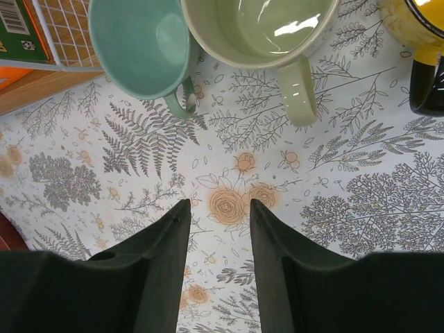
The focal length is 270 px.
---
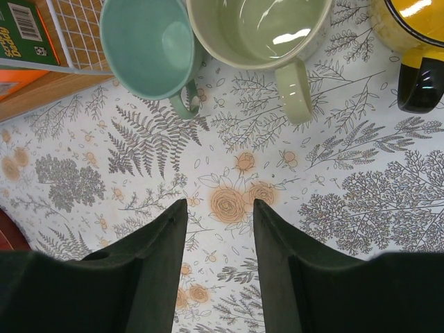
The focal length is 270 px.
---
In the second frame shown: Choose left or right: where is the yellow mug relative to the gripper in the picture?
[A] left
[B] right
[B]
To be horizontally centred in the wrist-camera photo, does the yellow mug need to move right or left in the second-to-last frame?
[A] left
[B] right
[A]
